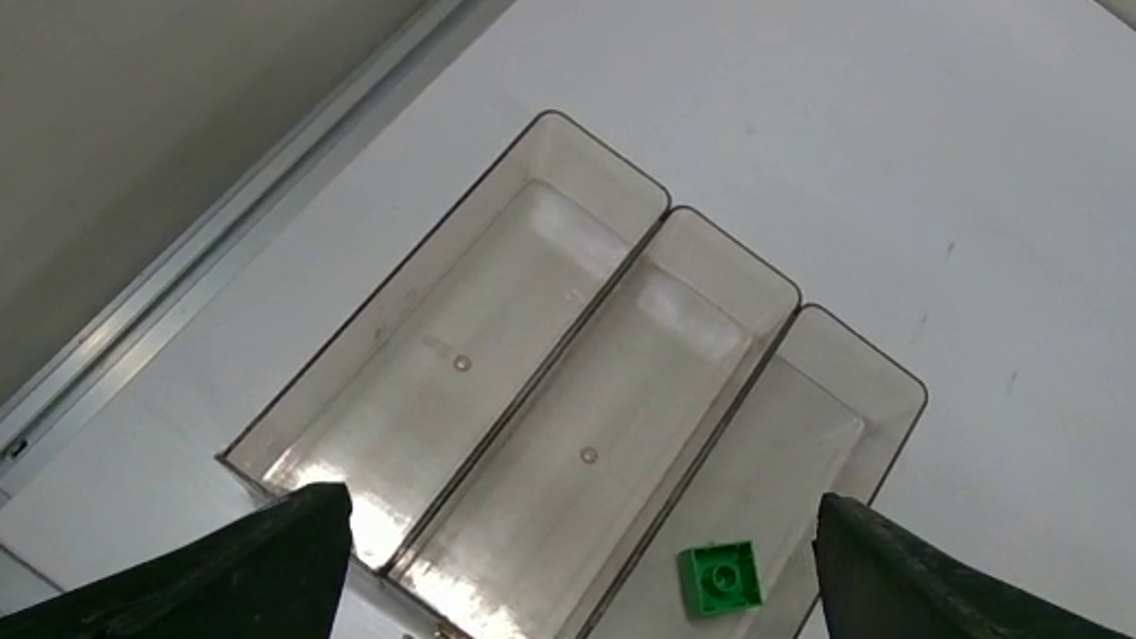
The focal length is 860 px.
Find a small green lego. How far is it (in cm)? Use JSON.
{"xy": [716, 574], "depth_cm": 41.9}
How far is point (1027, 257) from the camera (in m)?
0.533
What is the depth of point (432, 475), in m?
0.412
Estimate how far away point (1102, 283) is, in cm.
54.0
